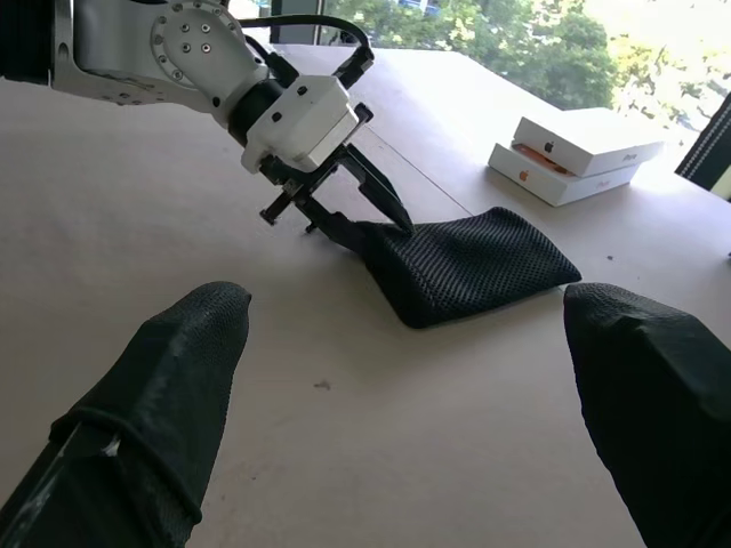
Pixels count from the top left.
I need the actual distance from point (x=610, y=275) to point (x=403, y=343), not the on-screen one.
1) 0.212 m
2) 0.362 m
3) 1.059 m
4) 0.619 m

1) 0.212 m

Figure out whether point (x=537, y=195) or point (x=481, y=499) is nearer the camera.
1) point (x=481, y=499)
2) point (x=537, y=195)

1) point (x=481, y=499)

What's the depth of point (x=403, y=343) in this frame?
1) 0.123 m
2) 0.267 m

2) 0.267 m

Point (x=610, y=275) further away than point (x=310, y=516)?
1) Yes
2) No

1) Yes

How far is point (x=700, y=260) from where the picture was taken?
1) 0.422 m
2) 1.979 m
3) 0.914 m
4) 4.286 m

1) 0.422 m

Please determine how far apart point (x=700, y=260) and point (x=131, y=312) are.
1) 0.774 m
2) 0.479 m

2) 0.479 m

